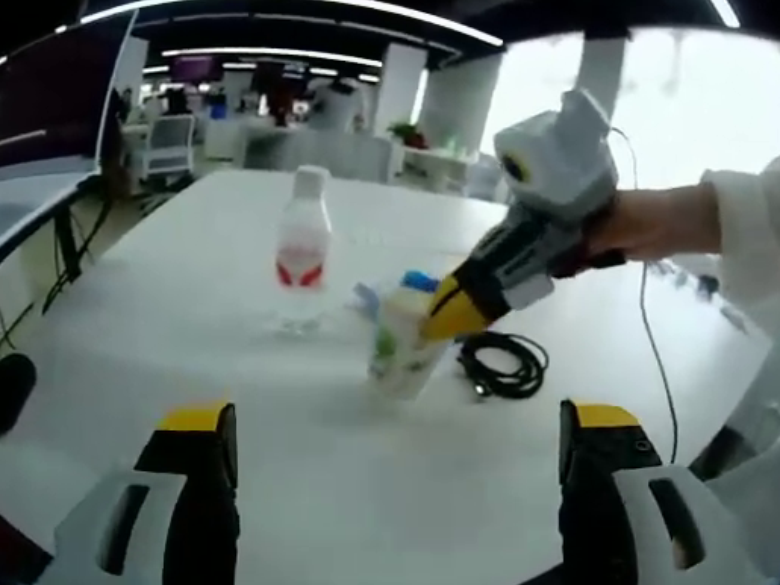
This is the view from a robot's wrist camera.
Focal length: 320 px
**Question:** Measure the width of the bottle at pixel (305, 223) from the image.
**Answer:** Approximately 4.7 centimeters.

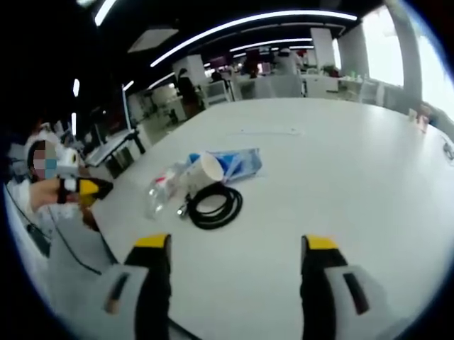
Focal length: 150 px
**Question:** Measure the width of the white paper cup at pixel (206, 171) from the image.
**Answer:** Approximately 5.3 centimeters.

